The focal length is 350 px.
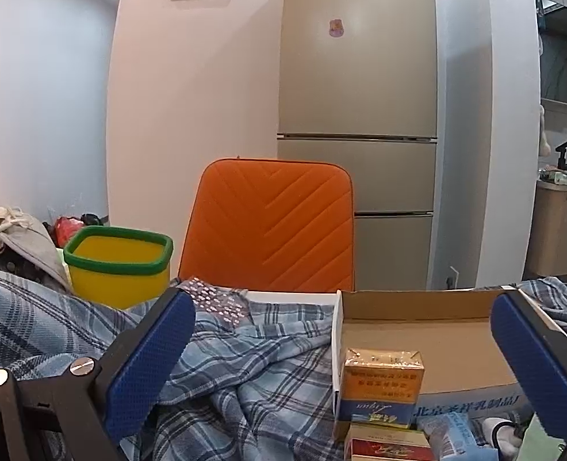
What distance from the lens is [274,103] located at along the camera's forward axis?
4.933 ft

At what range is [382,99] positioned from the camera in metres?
1.005

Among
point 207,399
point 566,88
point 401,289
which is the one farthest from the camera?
point 566,88

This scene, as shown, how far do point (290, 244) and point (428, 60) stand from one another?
0.763 m

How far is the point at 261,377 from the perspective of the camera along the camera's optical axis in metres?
0.326

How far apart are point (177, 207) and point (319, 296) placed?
1291 mm

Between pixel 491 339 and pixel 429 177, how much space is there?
32.07 inches

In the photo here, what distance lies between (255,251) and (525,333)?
2.174 ft

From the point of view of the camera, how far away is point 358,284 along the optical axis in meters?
1.162

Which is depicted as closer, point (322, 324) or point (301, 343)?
point (301, 343)

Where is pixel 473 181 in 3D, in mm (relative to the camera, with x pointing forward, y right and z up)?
(1240, 745, 182)

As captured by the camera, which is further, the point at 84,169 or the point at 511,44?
the point at 84,169

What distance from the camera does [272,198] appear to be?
716mm

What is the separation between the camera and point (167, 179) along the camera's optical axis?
5.327 feet

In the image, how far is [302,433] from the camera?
25.1 cm

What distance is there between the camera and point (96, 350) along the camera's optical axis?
0.643 ft

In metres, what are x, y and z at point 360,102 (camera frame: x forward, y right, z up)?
(1.011, 0.231, 0.389)

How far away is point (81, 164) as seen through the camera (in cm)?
290.2

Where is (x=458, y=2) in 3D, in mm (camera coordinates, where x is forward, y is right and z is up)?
(1190, 752, 1014)

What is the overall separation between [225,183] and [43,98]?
2713mm

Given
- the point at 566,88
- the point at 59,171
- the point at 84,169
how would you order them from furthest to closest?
the point at 84,169 > the point at 59,171 > the point at 566,88

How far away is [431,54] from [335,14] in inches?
13.25

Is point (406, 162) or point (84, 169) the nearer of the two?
point (406, 162)
